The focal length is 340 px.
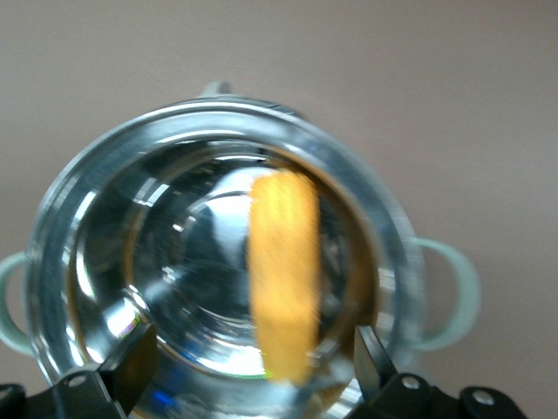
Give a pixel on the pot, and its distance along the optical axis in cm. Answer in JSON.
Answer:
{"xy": [78, 228], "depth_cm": 20.8}

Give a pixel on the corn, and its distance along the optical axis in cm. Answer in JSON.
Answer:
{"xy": [283, 271], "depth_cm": 21.2}

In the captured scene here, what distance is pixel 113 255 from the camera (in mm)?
246

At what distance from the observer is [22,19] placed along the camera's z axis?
1.059 ft

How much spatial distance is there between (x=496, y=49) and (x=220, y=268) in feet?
1.048

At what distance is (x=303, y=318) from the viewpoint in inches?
8.52

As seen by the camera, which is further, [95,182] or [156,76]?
[156,76]

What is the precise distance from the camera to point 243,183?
27.5cm

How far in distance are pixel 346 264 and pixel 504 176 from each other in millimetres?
180

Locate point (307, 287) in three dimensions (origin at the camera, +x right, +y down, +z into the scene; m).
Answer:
(0.017, 0.049, 0.215)

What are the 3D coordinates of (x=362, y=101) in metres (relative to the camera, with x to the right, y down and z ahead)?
(0.076, -0.102, 0.315)

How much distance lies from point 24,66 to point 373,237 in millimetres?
366

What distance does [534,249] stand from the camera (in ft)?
1.051

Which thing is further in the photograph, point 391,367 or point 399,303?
point 399,303

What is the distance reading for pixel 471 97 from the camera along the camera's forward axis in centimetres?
31.0

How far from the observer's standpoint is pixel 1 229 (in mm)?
342

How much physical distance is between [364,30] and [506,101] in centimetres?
14.7

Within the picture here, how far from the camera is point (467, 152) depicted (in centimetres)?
31.5

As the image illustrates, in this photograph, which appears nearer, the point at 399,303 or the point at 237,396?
the point at 399,303
